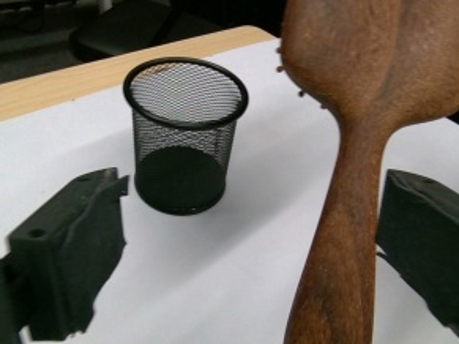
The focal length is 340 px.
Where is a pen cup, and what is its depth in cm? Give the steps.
Position in the image: (185, 95)
Edges: (185, 59), (185, 213)
Size in pixels = 213 - 59 = 154 px
Real size ≈ 12.6 cm
Depth = focal length * real size / size in pixels = 340 * 12.6 / 154 = 27.8 cm
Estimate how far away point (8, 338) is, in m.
0.050
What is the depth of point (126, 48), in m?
0.890
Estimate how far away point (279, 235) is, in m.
0.294
